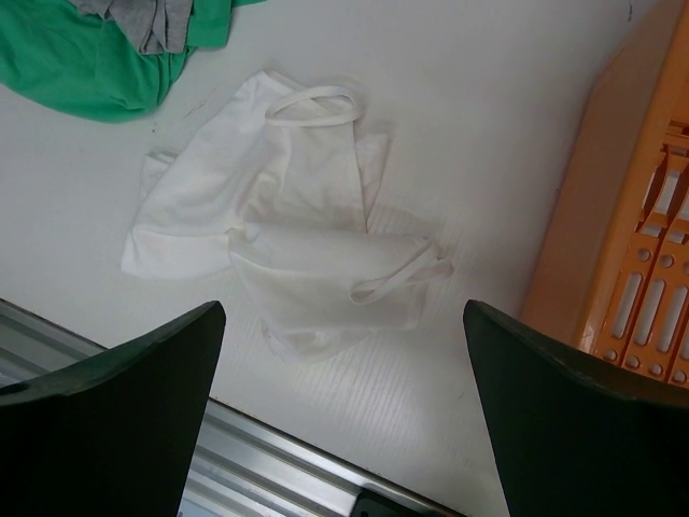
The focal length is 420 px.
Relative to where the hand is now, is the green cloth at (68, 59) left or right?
left

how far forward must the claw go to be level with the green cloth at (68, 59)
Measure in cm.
28.1

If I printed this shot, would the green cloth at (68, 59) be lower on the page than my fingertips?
no

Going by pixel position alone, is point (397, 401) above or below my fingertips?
below

